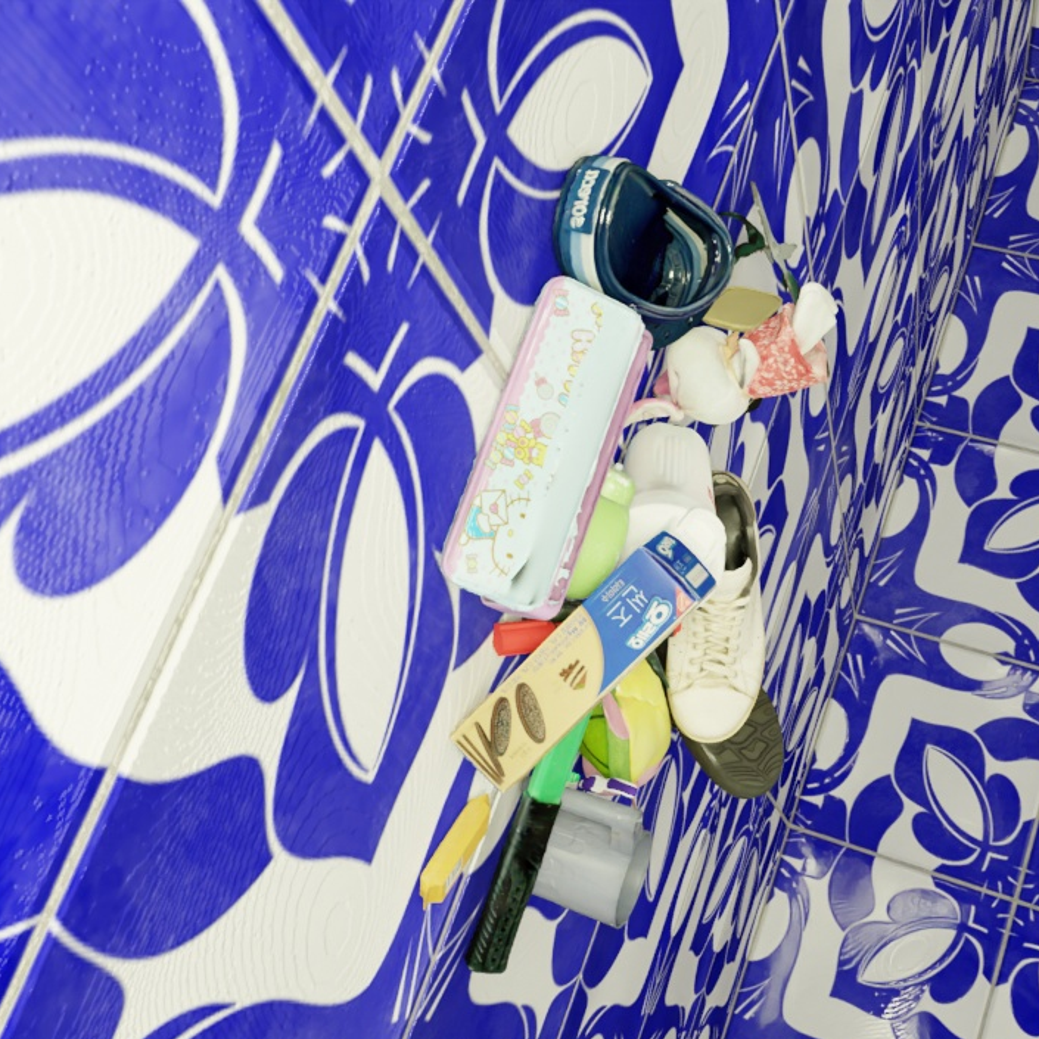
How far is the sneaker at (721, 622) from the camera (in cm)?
116.7
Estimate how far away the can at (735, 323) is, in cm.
128.4
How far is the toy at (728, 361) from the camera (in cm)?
107.1
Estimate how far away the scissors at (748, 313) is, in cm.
125.6
